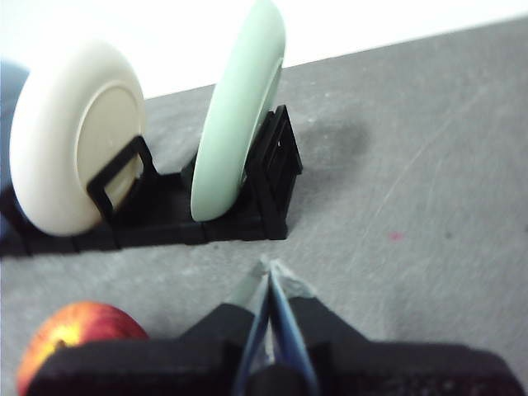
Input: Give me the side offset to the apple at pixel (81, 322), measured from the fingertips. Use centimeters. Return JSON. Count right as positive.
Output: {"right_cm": -11.3}
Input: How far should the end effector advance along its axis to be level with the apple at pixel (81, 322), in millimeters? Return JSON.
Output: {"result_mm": 67}
